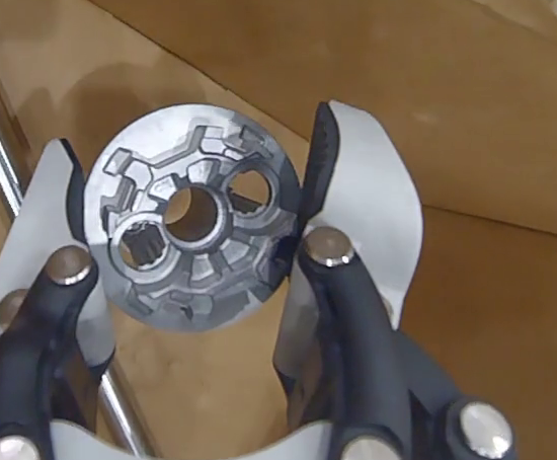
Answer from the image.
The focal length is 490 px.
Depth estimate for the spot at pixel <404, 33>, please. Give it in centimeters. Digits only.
10.4
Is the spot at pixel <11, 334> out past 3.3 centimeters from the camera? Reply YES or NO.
YES
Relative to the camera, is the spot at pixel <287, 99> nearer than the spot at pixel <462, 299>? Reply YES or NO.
YES
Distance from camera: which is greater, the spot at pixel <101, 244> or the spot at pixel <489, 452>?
spot at pixel <101, 244>
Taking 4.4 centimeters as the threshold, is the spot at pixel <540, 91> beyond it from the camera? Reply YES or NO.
YES
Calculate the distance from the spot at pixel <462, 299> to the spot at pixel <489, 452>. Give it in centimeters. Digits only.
15.7
